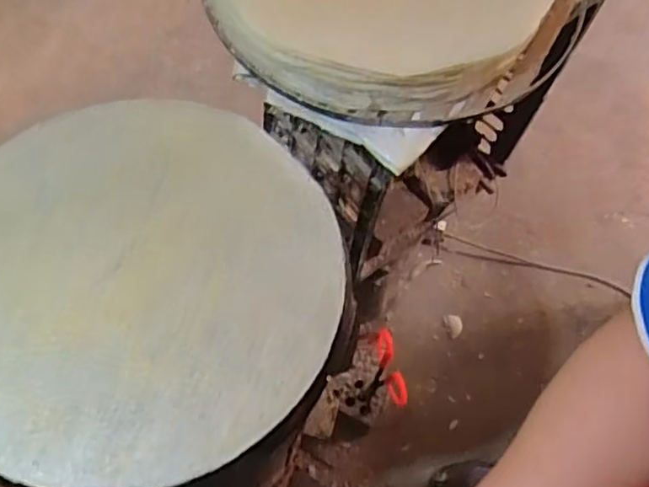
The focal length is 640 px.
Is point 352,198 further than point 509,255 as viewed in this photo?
No

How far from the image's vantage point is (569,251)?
165.5 cm

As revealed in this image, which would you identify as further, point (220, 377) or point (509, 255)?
point (509, 255)

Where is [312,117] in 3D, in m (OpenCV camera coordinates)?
(-0.015, -0.147, 0.760)

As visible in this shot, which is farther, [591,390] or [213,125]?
[213,125]

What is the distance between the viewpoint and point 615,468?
38.0 cm

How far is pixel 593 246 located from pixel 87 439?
145.7cm

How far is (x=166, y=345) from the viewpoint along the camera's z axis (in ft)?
1.73

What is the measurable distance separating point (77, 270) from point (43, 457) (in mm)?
162

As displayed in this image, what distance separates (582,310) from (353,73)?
3.588 ft

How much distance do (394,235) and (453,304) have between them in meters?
0.47

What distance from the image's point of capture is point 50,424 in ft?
1.60

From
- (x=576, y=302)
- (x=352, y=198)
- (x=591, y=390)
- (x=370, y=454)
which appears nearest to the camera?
(x=591, y=390)

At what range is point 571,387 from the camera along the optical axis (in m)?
0.39

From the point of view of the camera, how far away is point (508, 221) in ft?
5.60

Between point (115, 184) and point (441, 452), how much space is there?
1.00m

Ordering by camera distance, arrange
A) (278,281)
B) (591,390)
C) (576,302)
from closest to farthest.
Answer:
(591,390) → (278,281) → (576,302)

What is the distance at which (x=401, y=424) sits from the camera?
135.9 centimetres

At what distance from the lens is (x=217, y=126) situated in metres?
0.65

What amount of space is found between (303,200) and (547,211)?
4.157ft

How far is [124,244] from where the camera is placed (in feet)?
1.90

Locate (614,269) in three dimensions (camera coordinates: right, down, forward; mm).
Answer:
(694, 64, 1619)

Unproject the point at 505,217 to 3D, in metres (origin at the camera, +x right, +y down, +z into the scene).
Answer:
(0.462, -0.064, 1.709)
